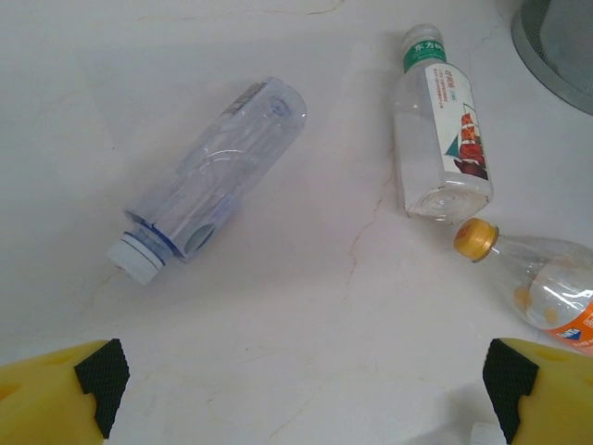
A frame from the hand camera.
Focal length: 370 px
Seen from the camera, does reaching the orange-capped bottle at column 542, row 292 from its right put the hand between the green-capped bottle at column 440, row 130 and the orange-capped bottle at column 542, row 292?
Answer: no
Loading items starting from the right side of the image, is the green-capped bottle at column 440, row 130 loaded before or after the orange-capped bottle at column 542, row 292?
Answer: after
